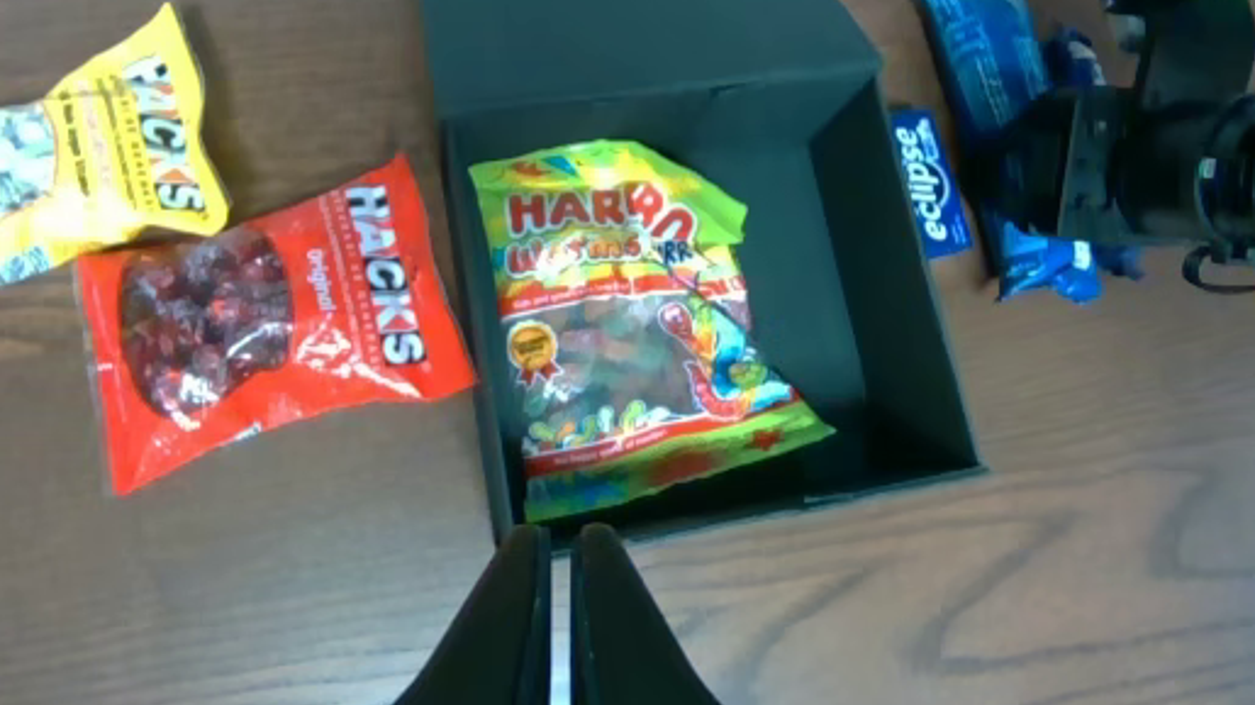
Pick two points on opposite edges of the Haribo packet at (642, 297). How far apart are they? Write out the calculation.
Physical span: about 16.1 cm
Edge pixels: (609, 139), (681, 481)
Apparent span = sqrt((681 - 609)^2 + (481 - 139)^2) = 349 px
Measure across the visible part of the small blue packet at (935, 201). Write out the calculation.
Physical span: about 7.8 cm
Edge pixels: (910, 111), (951, 254)
Apparent span = sqrt((951 - 910)^2 + (254 - 111)^2) = 149 px
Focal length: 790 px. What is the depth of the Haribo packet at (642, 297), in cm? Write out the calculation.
Distance from the camera = focal length * physical span / apparent span = 790 * 16.1 / 349 = 36.4 cm
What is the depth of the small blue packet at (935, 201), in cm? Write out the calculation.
Distance from the camera = focal length * physical span / apparent span = 790 * 7.8 / 149 = 41.4 cm
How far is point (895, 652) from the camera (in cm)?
37.6
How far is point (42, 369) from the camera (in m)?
0.363
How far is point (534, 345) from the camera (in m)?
0.371
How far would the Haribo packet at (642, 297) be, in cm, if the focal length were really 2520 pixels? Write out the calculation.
Distance from the camera = focal length * physical span / apparent span = 2520 * 16.1 / 349 = 116.3 cm
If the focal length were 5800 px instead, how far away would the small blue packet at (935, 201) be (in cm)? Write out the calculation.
Distance from the camera = focal length * physical span / apparent span = 5800 * 7.8 / 149 = 303.6 cm
